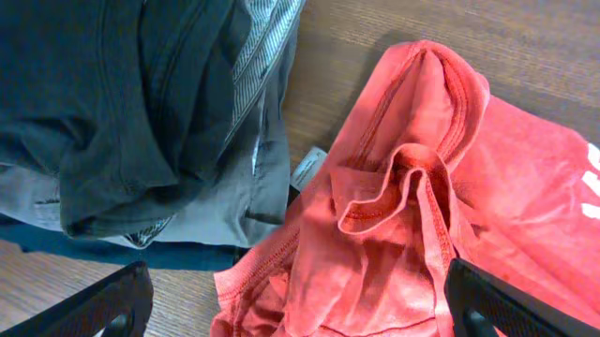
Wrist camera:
<question>Picture-wise, does getting the dark garment at 115,118 to the fabric at 448,182 require moving it down or up?</question>
<answer>down</answer>
<question>Which lateral direction should the fabric at 448,182 be displaced in so that it is horizontally centred in the frame, the camera remaining stationary?</question>
<answer>left</answer>
<question>Need to move the gripper away from the dark garment at 115,118 — which way sideways should it go?</question>
<answer>right</answer>
<question>Hey, if I nudge the gripper 4 centimetres forward, are the fingertips going to end up past the dark garment at 115,118?</question>
<answer>nope</answer>
